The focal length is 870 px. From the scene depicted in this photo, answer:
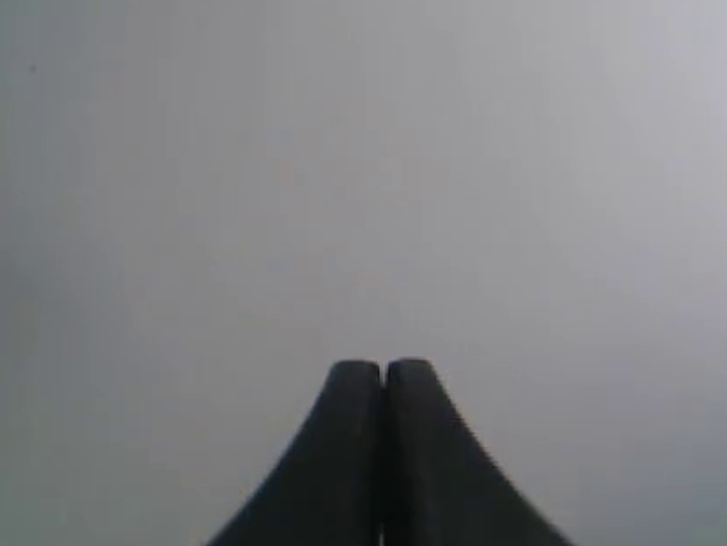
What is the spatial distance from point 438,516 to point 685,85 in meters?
0.34

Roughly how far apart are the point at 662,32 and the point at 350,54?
0.450 feet

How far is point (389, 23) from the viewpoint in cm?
37.2

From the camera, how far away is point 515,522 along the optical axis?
8.1cm

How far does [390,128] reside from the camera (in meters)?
0.38

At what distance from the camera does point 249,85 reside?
0.38 m

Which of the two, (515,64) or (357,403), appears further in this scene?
(515,64)

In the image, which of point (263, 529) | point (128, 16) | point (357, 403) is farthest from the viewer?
point (128, 16)

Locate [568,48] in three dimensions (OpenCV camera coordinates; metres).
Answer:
(0.090, -0.098, 0.375)

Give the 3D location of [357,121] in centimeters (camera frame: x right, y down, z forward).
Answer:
(-0.3, -6.6, 37.8)

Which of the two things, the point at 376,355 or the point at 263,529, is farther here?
the point at 376,355

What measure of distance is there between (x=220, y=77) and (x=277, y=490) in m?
0.31

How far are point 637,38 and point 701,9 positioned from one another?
1.20 inches

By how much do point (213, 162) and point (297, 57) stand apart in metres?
0.06

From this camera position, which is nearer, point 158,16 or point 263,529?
point 263,529

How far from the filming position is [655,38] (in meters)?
0.37

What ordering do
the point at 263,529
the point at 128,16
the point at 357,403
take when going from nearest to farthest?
1. the point at 263,529
2. the point at 357,403
3. the point at 128,16

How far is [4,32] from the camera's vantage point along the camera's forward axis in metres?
0.37

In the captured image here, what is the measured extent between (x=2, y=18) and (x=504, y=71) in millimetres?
217

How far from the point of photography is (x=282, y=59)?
37.4cm

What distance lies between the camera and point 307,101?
0.38 m

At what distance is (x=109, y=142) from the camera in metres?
0.38

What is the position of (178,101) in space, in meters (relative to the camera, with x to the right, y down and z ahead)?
(-0.081, -0.074, 0.376)
